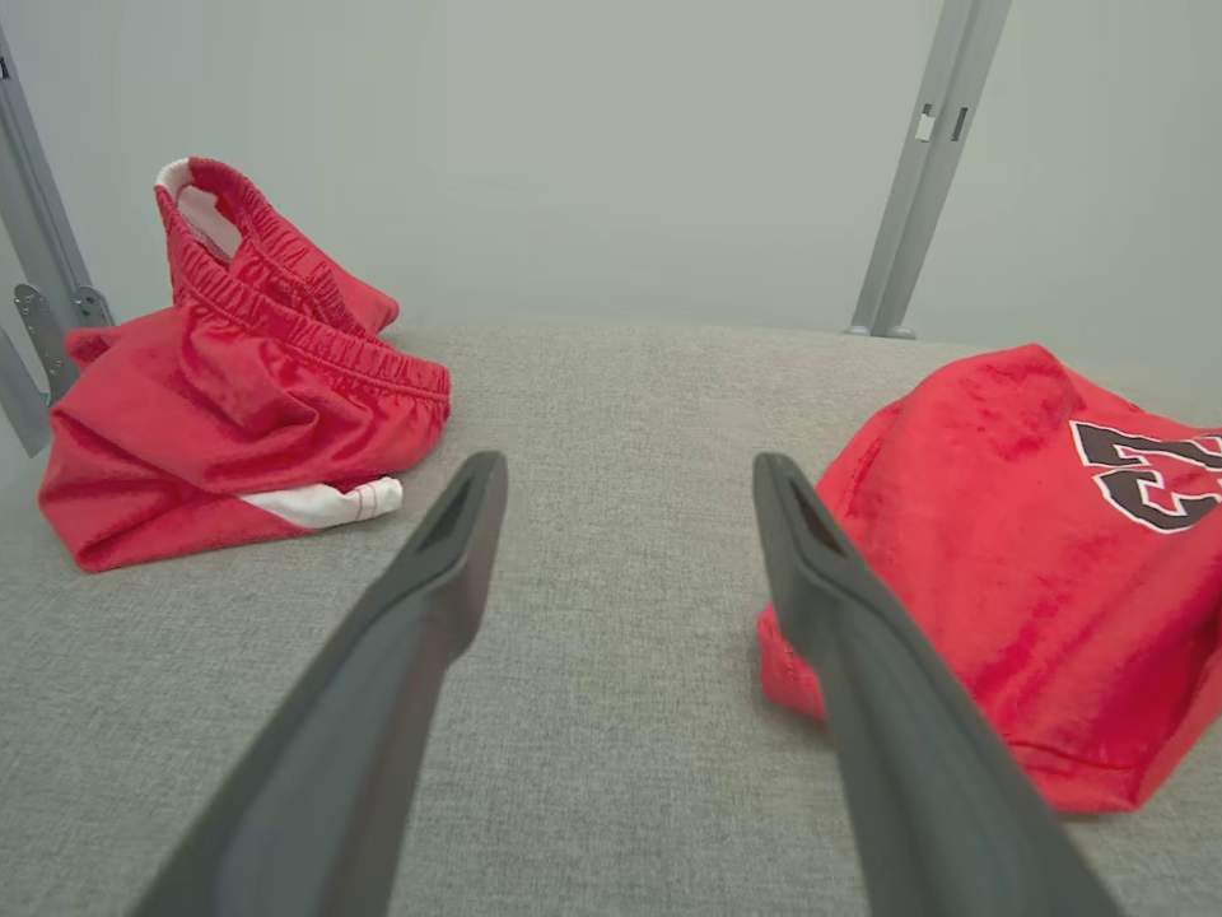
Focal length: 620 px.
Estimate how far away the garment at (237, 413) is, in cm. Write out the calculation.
Real size: about 14.0 cm
Opposite edges: (156, 558), (326, 256)
Size in pixels = sqrt((326 - 156)^2 + (558 - 256)^2) = 347 px
Distance = focal length * real size / size in pixels = 620 * 14.0 / 347 = 25.0 cm
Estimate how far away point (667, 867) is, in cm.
16.3
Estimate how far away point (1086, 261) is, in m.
0.756
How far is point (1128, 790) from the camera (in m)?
0.173
